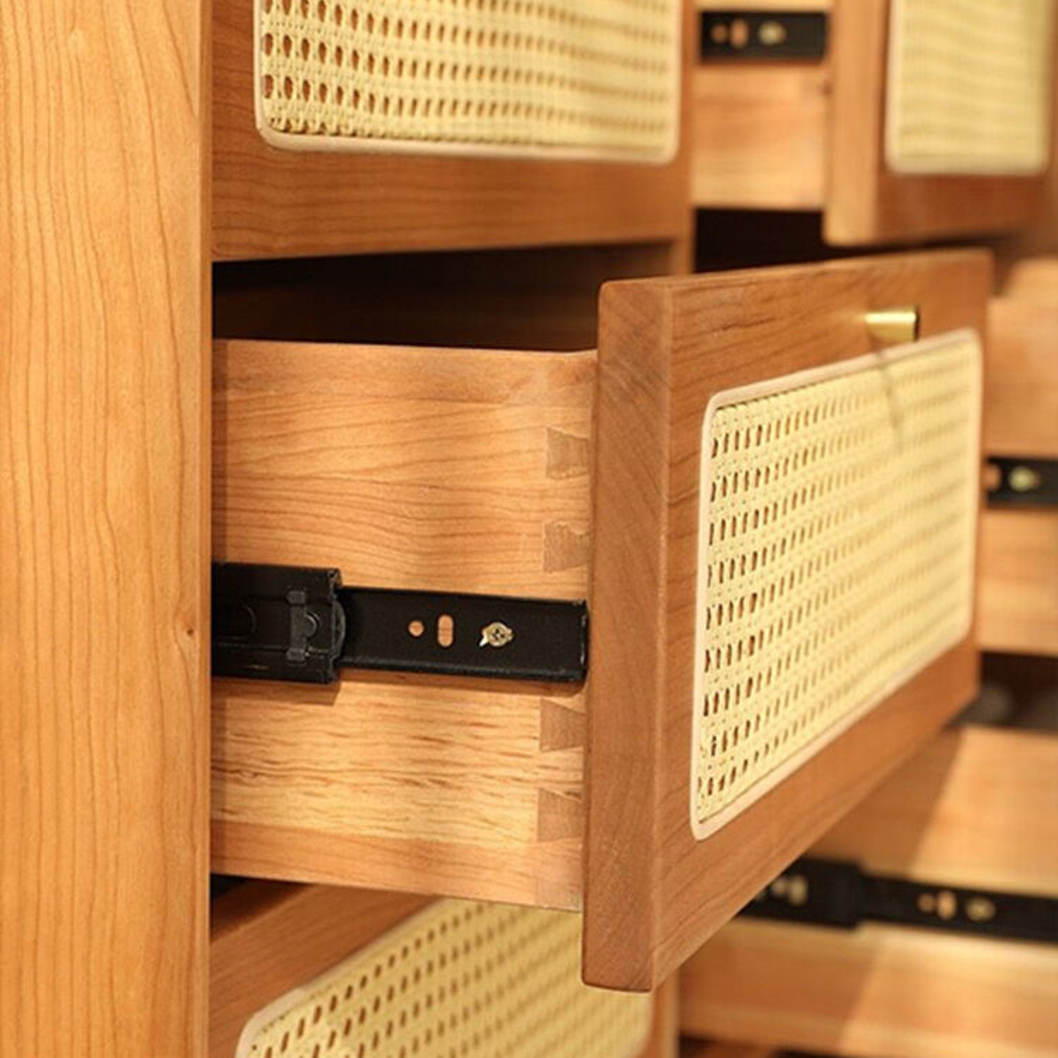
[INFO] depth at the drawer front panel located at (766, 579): 1.2 meters
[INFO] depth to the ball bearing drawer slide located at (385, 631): 1.2 meters
